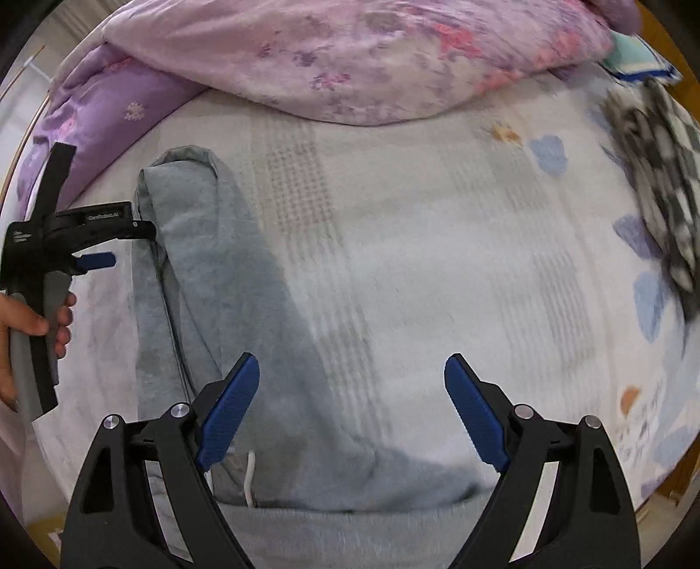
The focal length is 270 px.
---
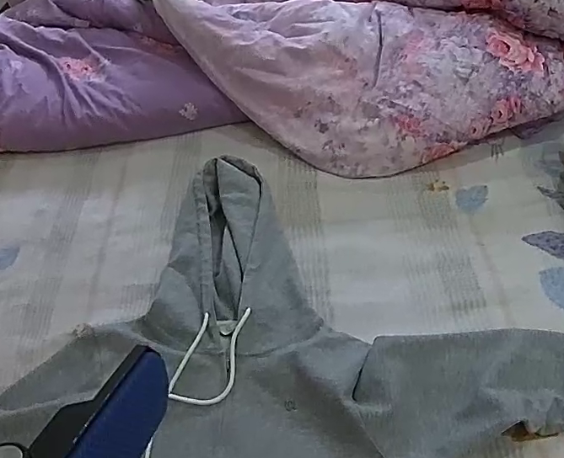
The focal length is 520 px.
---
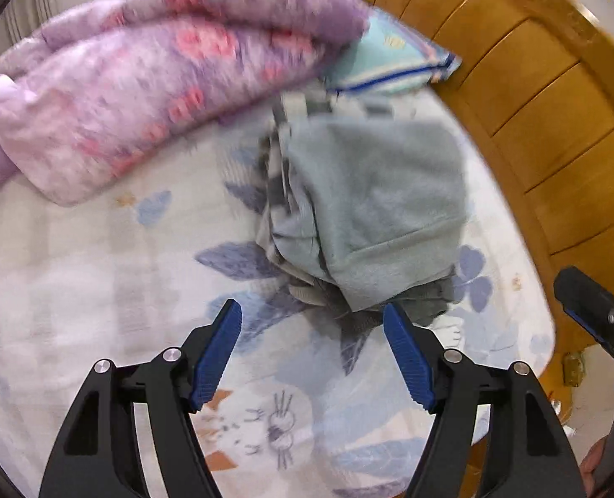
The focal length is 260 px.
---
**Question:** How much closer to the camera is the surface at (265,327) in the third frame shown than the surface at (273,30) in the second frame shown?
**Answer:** 549 mm

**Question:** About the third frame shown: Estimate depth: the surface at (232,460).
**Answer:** about 227 mm

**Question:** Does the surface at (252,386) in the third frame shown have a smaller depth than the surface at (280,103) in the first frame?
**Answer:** no

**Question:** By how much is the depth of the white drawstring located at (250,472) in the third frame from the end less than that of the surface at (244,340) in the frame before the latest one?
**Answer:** 416 mm

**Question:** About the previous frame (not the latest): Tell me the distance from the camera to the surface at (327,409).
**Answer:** about 530 mm

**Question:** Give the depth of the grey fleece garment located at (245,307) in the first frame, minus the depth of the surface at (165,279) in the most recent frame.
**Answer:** -88 mm

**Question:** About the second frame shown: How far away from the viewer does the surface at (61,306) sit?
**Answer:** about 666 mm

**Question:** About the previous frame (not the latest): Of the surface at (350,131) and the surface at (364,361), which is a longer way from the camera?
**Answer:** the surface at (350,131)

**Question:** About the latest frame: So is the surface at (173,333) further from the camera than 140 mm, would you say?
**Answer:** yes

